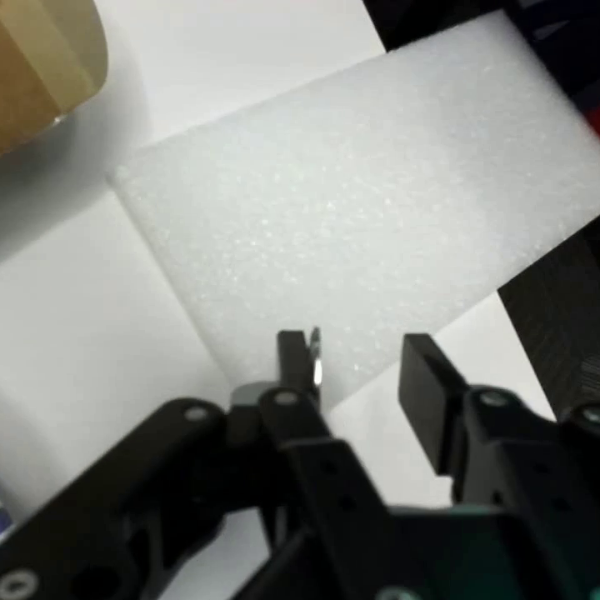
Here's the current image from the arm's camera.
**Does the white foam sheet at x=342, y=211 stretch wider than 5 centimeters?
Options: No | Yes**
Yes

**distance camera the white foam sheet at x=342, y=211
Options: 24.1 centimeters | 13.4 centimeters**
24.1 centimeters

